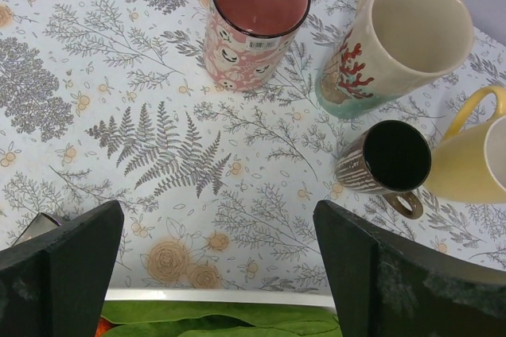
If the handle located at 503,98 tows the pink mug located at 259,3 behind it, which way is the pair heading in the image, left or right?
Right
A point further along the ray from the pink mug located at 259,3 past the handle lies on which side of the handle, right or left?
Right
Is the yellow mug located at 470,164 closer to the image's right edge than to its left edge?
Yes
